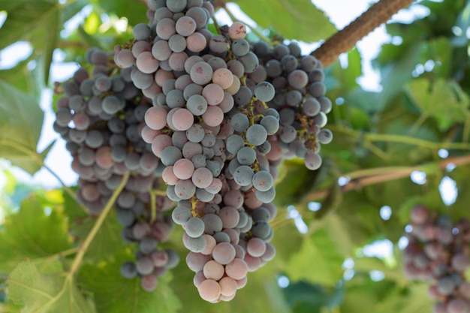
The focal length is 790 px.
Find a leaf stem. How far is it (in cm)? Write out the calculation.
Pixel: (97, 227)
Endpoints: (69, 275), (128, 173)
Span in pixels = √((128 − 69)² + (275 − 173)²) = 118 px
Actual span ≈ 10.2 cm
Depth = focal length × actual span ÷ span in pixels = 790 × 10.2 ÷ 118 = 68.3 cm
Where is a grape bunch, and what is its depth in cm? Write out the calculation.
Pixel: (115, 156)
Endpoints: (85, 55), (155, 284)
Span in pixels = √((155 − 85)² + (284 − 55)²) = 239 px
Actual span ≈ 19.3 cm
Depth = focal length × actual span ÷ span in pixels = 790 × 19.3 ÷ 239 = 63.8 cm
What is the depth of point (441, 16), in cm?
99.7
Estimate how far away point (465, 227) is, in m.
0.864
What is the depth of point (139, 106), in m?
0.620
